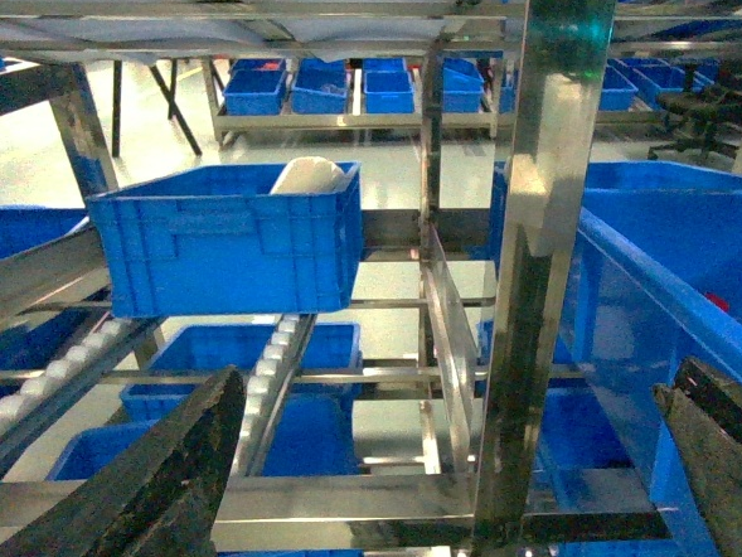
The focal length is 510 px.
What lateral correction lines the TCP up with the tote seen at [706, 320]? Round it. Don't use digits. fifteen centimetres to the right
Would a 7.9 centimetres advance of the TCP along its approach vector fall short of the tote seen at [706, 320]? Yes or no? yes
